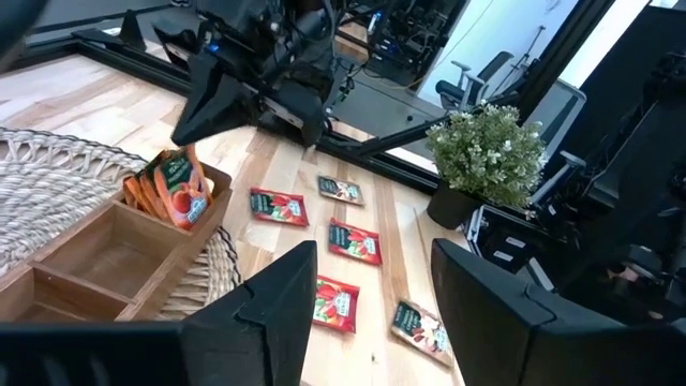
Along where the gripper points, the separation between its tips and the red sachet at (337, 294) is 223 mm.
Aligning the fingers with the tray at (103, 273), as seen in the wrist camera, takes a vertical move of 100 mm down.
The in-plane displacement between the gripper axis and the red sachet at (337, 294) amounts to 20 mm left and 174 mm down.
Measured sideways from the fingers, the position of the tray at (103, 273) is 209 mm left.
The camera depth at the tray at (103, 273) is 282 mm.
